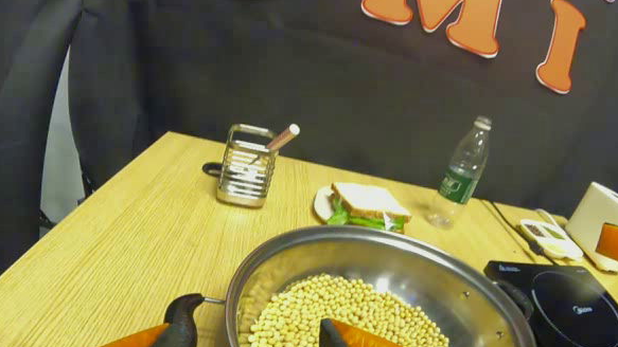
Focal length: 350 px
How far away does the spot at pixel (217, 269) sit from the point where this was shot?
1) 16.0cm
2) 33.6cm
2)
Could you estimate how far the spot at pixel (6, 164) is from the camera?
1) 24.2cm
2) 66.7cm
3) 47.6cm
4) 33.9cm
3)
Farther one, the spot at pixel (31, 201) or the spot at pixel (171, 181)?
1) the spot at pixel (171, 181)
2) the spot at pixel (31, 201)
2)
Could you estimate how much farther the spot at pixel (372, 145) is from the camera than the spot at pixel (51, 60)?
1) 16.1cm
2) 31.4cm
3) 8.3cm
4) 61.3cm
2)
